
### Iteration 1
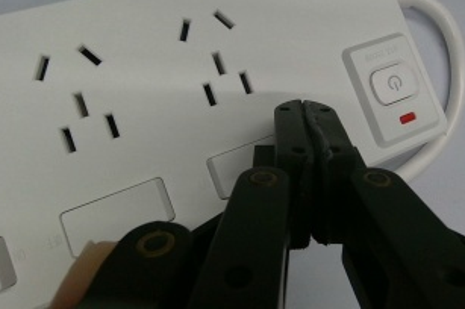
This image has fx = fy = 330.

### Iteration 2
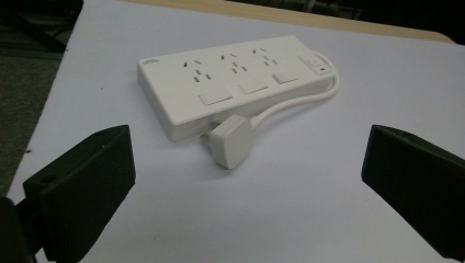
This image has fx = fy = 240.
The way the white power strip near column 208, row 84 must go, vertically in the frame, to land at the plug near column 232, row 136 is down.
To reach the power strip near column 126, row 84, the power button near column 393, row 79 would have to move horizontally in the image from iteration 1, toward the left.
